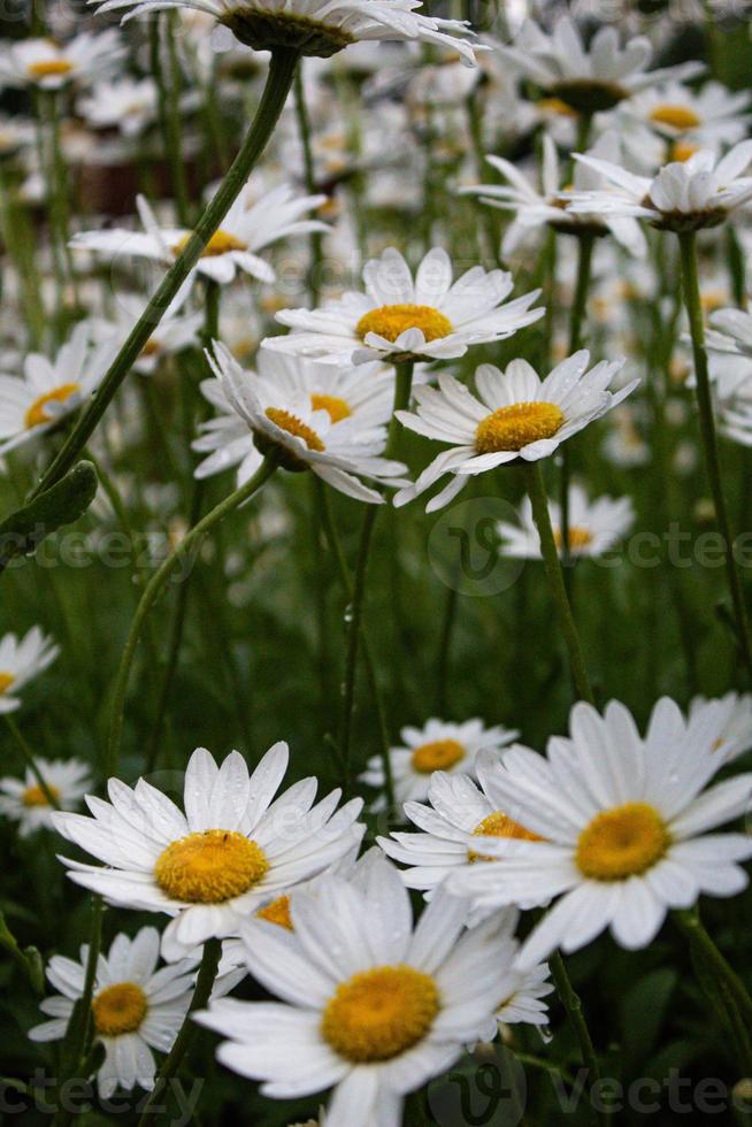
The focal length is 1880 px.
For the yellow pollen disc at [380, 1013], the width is 2.1 cm.
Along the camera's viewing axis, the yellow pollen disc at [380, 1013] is 32.6 cm out.
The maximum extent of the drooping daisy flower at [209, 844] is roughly 5.8 cm.
